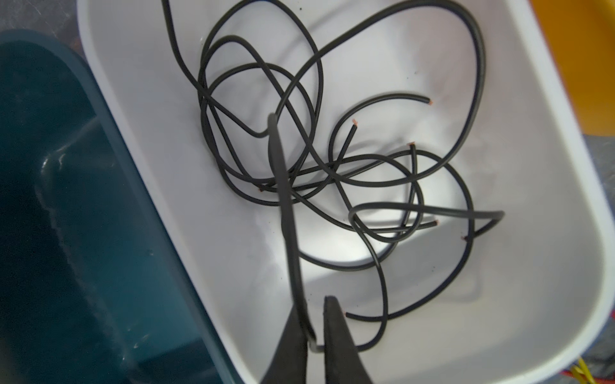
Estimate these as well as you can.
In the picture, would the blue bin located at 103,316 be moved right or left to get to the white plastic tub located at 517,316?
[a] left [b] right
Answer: b
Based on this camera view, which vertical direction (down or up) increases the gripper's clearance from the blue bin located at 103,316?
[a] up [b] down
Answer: a
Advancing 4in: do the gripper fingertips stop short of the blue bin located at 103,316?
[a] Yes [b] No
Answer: b
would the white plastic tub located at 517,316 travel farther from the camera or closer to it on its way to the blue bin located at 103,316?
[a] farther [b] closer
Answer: a
